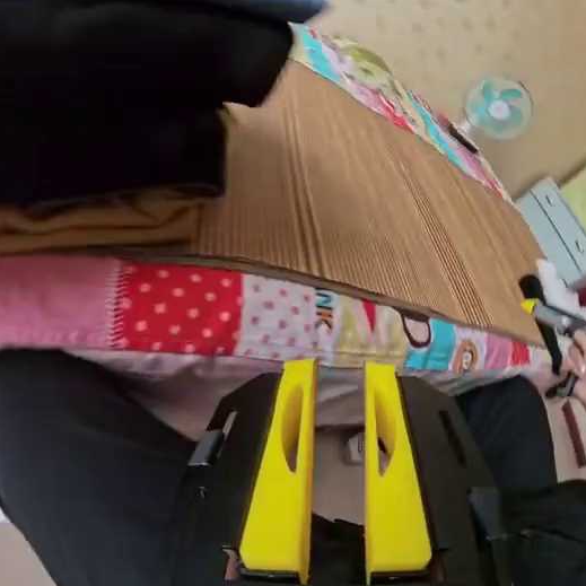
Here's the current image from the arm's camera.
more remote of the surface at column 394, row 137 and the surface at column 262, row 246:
surface at column 394, row 137
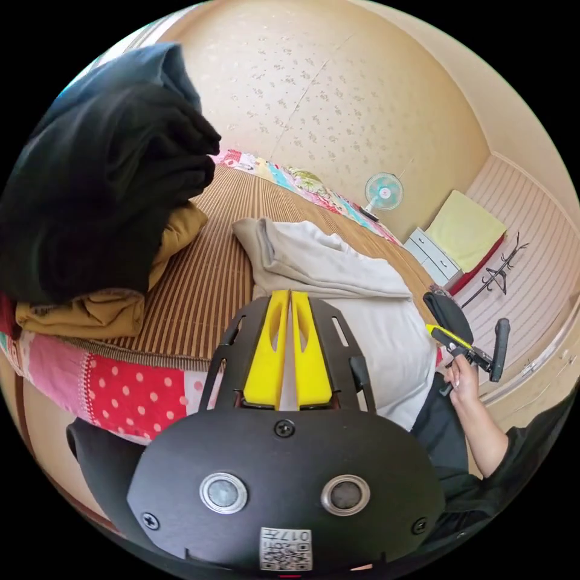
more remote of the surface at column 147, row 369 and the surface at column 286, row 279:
surface at column 286, row 279
